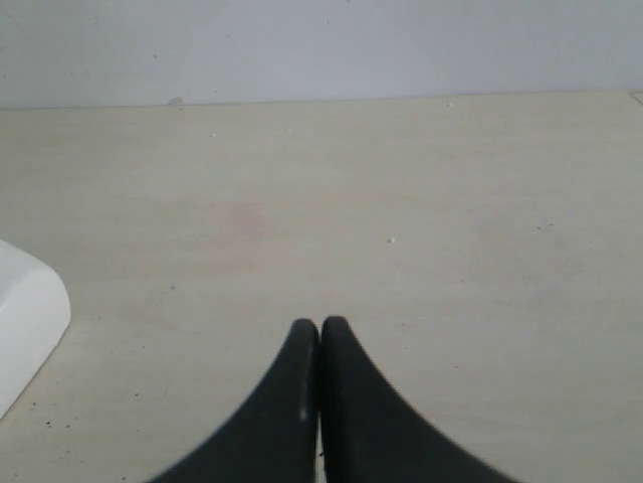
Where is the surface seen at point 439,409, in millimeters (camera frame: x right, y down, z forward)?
(66, 105, 278)

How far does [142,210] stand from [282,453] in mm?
425

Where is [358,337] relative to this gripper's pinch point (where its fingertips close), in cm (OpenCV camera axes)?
(2.5, 4.4, 20.2)

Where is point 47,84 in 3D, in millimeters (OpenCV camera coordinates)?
(-352, -176, 646)

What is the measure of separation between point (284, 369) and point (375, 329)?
0.802 feet

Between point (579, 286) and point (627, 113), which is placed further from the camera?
point (627, 113)

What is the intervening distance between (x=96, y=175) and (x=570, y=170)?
18.41 inches

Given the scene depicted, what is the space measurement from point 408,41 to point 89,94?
0.413 m

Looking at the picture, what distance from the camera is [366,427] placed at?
0.236 ft

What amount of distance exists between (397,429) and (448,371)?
24.2cm

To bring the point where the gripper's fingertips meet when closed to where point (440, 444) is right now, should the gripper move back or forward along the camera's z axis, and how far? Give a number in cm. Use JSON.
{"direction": "back", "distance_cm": 5.3}

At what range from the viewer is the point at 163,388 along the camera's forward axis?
0.984ft

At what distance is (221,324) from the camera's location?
0.338 m

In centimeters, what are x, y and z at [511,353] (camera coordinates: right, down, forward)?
(11.7, 8.1, 30.5)

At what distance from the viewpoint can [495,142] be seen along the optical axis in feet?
1.716

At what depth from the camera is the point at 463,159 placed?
500mm

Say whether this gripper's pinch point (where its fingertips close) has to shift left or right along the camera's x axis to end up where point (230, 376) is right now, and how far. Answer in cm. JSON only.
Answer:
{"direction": "left", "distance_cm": 5.4}

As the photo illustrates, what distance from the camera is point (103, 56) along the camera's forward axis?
0.620 meters

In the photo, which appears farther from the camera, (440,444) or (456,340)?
(456,340)

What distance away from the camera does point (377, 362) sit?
0.305 metres

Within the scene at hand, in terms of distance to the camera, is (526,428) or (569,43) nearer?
(526,428)

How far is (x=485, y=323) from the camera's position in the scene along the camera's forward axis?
32.6 cm

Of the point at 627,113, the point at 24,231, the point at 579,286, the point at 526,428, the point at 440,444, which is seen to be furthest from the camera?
the point at 627,113

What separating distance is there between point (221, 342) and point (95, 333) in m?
0.088

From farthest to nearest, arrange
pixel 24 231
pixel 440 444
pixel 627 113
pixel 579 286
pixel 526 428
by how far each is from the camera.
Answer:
1. pixel 627 113
2. pixel 24 231
3. pixel 579 286
4. pixel 526 428
5. pixel 440 444

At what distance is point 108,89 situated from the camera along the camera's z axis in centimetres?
64.6

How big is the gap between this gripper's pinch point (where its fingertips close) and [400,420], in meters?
0.048
